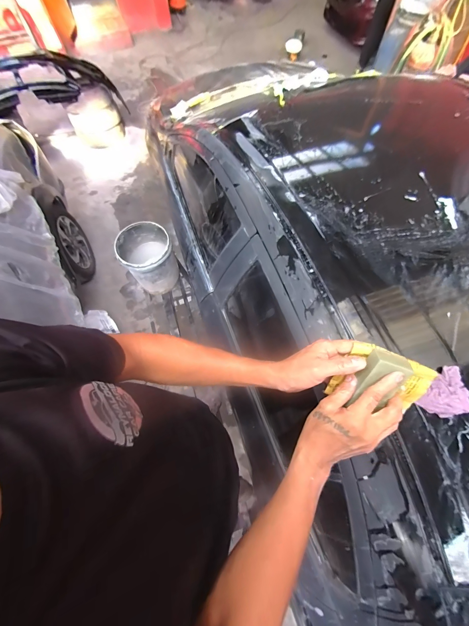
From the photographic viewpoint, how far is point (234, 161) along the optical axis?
902mm

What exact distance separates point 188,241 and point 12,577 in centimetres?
127.3

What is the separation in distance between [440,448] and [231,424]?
4.752 ft

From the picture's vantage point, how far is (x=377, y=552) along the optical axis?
541 mm

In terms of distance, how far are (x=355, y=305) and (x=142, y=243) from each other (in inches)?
51.75

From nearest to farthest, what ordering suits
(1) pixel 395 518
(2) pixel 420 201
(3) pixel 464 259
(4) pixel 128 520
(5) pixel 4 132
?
(4) pixel 128 520 < (1) pixel 395 518 < (3) pixel 464 259 < (2) pixel 420 201 < (5) pixel 4 132

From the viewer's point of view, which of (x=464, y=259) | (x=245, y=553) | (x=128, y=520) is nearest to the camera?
(x=128, y=520)

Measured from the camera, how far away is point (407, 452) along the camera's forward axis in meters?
0.52

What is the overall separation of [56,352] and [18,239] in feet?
4.91

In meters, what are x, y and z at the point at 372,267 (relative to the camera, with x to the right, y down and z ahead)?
(0.352, -0.117, 0.650)

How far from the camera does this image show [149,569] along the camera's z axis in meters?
0.20

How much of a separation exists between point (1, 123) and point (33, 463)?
2463mm

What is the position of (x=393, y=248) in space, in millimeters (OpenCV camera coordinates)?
(420, -169, 671)

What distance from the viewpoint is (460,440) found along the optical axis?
1.727 feet

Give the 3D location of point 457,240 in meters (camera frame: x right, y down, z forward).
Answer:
(0.591, -0.191, 0.674)

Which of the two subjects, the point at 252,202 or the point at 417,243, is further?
the point at 252,202

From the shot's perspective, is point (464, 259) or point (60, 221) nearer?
point (464, 259)

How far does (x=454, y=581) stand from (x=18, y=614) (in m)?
0.74

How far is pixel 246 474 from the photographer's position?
1.67 metres

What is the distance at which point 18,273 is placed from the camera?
4.220 feet

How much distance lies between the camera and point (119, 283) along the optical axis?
2380 millimetres

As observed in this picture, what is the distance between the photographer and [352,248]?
680 mm

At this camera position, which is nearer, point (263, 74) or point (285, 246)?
point (285, 246)
